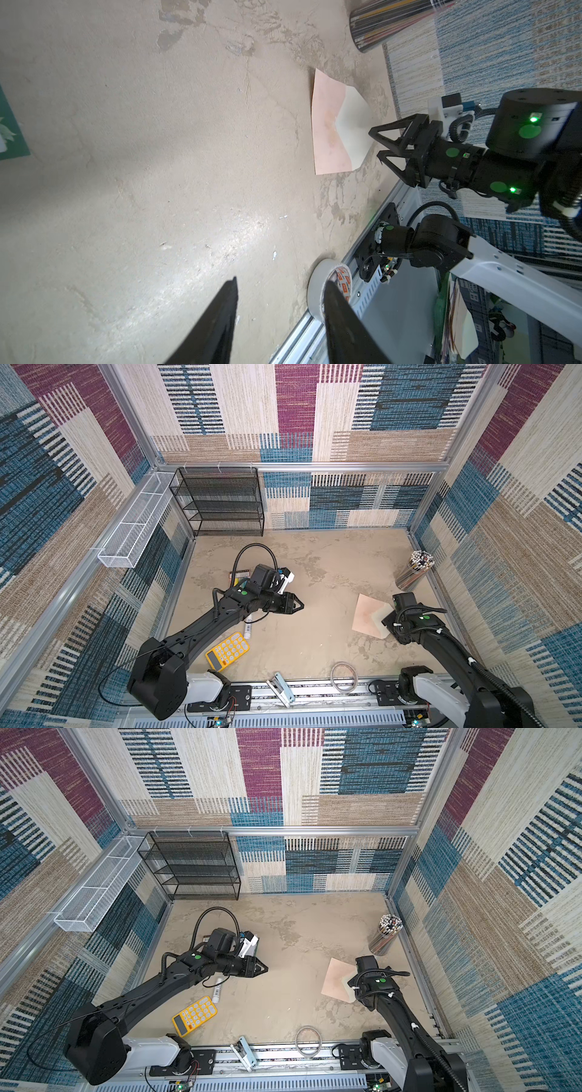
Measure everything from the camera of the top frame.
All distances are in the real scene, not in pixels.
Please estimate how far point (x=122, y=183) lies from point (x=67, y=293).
About 8.4 cm.
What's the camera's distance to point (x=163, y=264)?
About 19.3 cm.
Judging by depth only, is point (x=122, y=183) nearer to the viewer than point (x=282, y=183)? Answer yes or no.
Yes.
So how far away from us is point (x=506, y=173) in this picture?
About 25.4 cm.
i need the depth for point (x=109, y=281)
About 16.9 cm.
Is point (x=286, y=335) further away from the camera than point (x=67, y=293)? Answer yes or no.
Yes.
